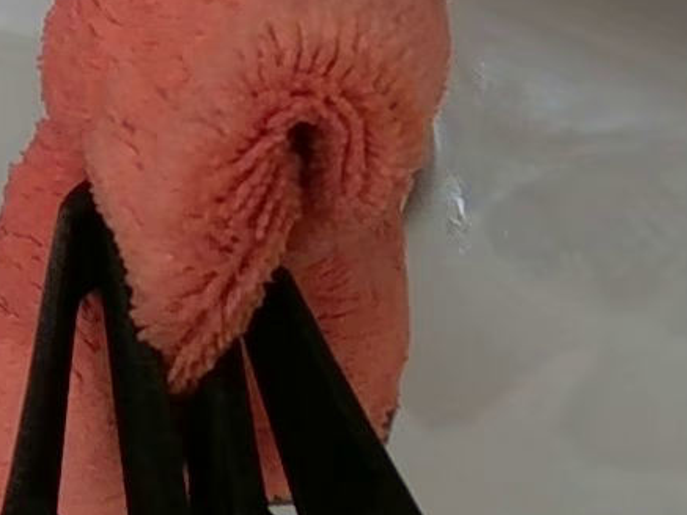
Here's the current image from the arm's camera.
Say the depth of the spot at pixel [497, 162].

0.303 metres, roughly.

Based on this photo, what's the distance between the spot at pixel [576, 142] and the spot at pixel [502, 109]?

About 0.021 metres apart.

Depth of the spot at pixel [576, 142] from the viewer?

It's roughly 0.301 metres from the lens.

